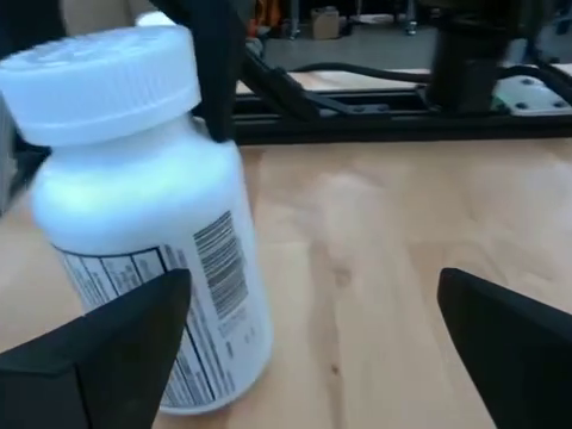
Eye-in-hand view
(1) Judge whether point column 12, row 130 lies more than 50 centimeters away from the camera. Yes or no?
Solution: no
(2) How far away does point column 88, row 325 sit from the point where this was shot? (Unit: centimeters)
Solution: 6.9 centimeters
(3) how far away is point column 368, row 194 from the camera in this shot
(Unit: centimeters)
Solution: 27.2 centimeters
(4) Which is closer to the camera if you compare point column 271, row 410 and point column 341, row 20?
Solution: point column 271, row 410
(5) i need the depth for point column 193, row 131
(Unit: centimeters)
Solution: 11.3 centimeters
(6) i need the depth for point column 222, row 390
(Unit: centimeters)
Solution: 14.1 centimeters
